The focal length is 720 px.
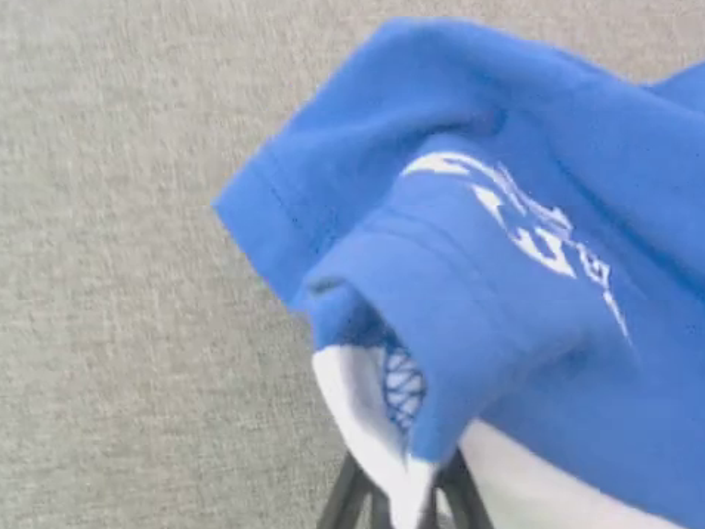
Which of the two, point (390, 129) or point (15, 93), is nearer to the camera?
point (390, 129)

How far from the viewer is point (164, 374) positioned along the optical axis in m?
0.195

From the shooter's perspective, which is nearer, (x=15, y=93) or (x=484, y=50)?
(x=484, y=50)

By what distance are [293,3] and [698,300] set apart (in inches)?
6.82

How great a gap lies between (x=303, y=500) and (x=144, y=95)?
13.7cm

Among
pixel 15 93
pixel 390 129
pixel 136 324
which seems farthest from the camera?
pixel 15 93

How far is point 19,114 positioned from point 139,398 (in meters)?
0.100

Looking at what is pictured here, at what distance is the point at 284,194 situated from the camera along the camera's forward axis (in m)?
0.180

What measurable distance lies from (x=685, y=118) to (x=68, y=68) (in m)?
0.184

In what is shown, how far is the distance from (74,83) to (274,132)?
63 mm

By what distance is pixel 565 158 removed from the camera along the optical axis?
0.596 feet

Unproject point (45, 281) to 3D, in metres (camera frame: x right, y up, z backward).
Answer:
(-0.082, -0.005, -0.207)

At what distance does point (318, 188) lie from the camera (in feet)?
0.586

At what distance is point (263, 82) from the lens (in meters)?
0.250

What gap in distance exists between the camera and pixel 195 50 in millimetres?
255

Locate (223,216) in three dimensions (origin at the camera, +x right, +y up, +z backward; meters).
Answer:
(-0.031, 0.011, -0.186)

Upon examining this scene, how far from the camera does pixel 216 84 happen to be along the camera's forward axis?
0.248 m

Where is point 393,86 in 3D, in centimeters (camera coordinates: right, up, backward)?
(1.1, 4.2, -18.5)

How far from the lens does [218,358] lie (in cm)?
19.8

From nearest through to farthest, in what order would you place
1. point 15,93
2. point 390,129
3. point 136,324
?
point 390,129 < point 136,324 < point 15,93

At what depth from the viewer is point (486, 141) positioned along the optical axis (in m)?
0.185

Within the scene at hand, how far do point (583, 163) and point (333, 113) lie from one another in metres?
0.062
